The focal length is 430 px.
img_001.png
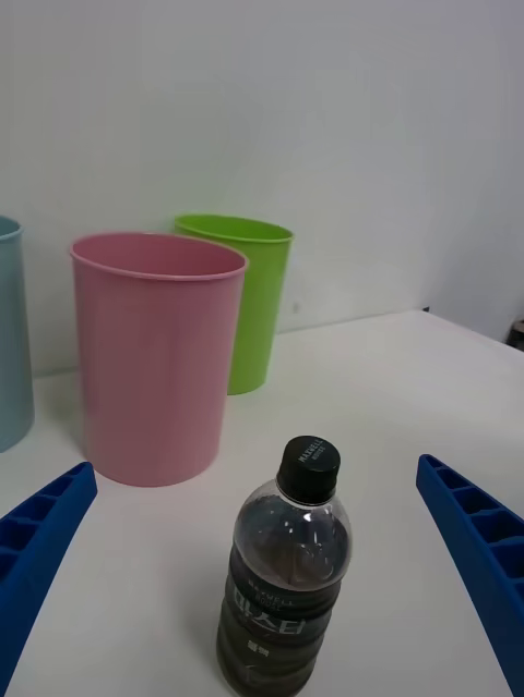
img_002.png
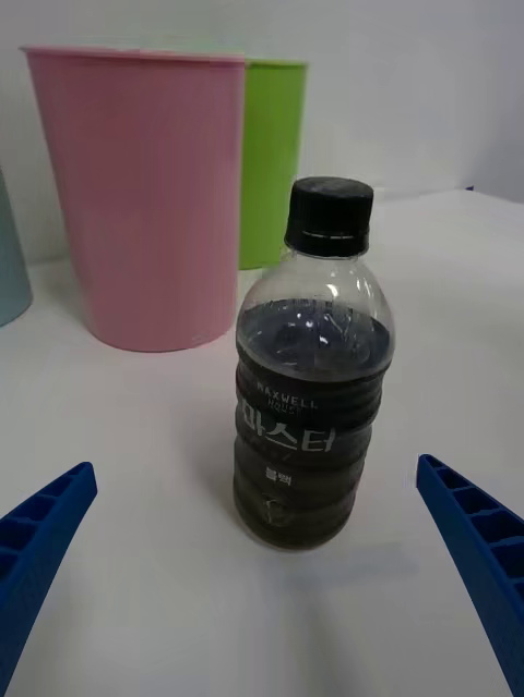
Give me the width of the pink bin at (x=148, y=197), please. Around 5.6 inches, I'd say.
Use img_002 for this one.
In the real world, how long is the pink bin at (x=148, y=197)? My estimate is 8.9 inches.
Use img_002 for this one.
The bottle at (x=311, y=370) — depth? Somewhere near 6.4 inches.
